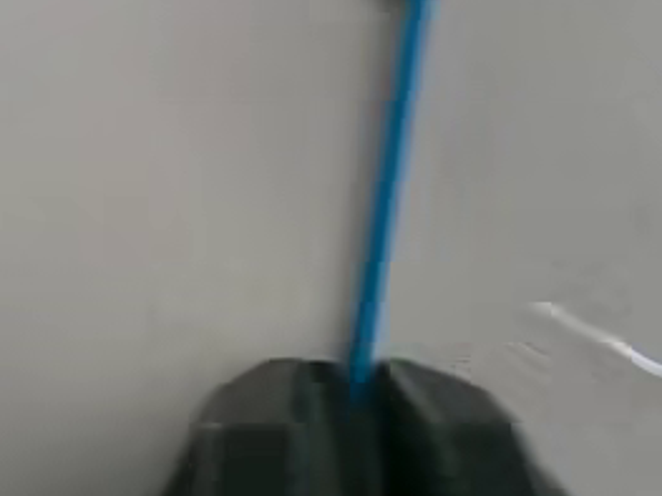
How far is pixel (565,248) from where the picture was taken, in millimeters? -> 108 mm
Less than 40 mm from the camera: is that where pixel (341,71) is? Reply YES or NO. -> NO
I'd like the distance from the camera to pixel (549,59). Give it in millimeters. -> 110 mm
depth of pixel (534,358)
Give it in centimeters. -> 10.6 cm
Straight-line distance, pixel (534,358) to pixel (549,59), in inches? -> 1.3 in
